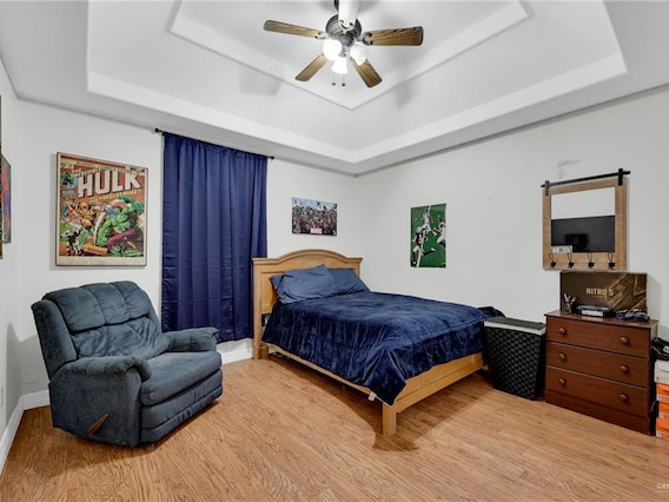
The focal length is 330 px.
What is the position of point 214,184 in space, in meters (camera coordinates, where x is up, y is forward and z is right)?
(0.74, 3.66, -1.32)

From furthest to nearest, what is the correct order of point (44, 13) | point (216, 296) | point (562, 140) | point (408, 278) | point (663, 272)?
point (408, 278), point (216, 296), point (562, 140), point (663, 272), point (44, 13)

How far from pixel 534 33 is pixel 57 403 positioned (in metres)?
4.20

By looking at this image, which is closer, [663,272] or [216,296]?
[663,272]

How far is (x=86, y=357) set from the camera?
2.25 meters

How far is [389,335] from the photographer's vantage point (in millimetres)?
2409

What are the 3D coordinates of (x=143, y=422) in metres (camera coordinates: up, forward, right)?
(-1.07, 2.09, -1.20)

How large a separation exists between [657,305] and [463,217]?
1.82 m

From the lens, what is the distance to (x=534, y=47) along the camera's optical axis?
8.03ft

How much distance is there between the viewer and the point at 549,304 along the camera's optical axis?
2973 millimetres

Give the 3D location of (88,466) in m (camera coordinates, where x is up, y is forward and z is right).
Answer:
(-1.26, 1.96, -1.43)

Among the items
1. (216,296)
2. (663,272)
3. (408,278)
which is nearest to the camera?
(663,272)

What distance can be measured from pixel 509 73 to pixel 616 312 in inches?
84.7

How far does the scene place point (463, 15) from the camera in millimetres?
2387

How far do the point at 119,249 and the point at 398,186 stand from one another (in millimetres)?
3312

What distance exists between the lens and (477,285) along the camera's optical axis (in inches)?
139

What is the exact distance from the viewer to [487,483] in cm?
175

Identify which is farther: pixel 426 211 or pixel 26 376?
pixel 426 211

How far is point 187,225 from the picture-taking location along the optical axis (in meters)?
3.47

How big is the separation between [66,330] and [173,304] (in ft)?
3.70

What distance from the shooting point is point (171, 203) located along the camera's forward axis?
3.37 meters

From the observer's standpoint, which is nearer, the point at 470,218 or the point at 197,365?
the point at 197,365

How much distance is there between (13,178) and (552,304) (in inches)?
180
